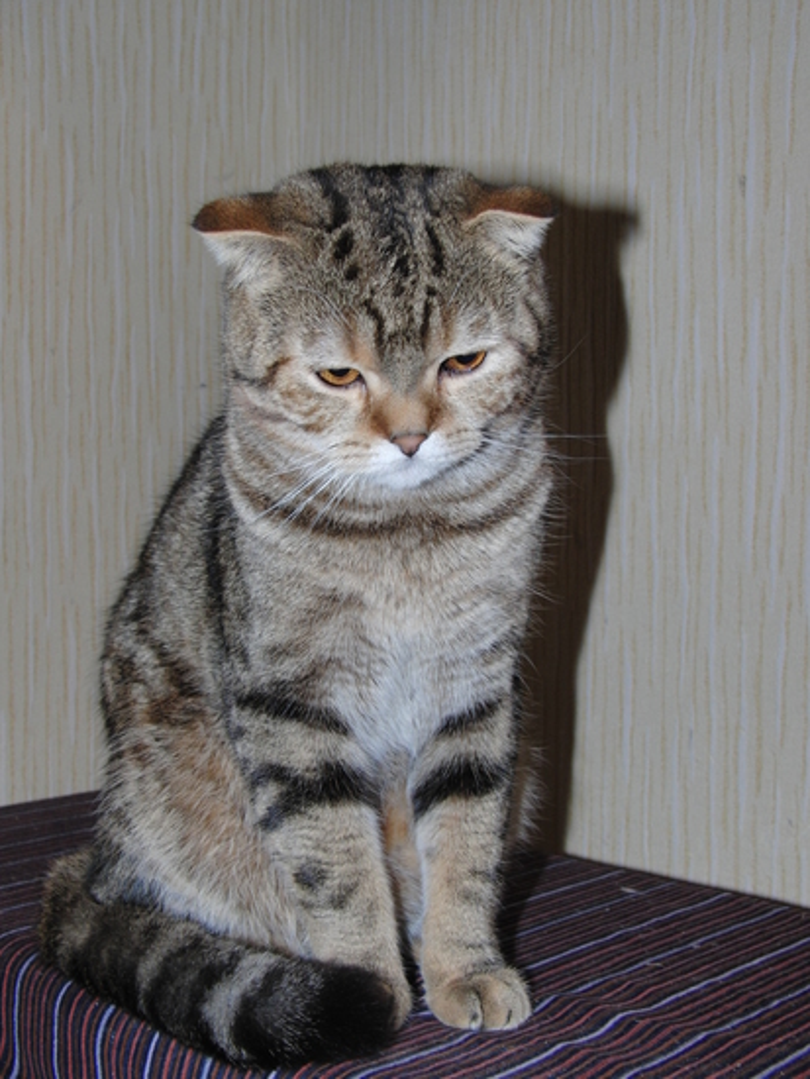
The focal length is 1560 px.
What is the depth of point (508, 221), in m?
0.657
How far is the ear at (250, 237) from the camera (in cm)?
67.0
